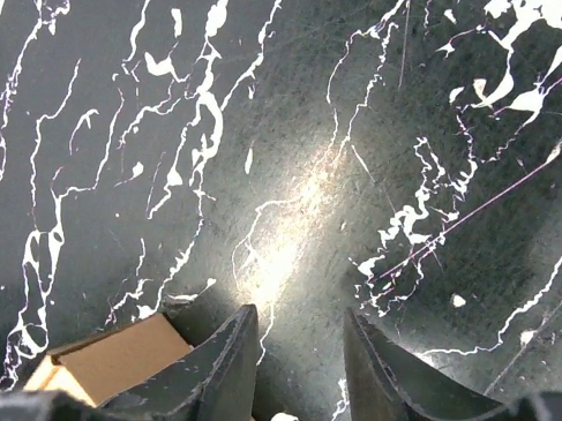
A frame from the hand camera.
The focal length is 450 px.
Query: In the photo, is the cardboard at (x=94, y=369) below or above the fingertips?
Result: below
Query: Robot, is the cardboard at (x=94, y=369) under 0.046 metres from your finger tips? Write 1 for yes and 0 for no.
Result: 0
